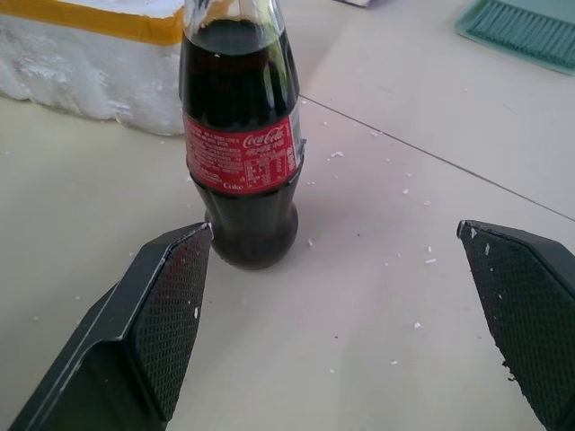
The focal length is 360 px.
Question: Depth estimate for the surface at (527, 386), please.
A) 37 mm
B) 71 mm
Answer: B

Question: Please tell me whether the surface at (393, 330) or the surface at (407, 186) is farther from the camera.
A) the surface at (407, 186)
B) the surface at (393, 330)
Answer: A

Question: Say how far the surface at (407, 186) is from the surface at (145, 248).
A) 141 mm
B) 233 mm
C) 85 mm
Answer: B

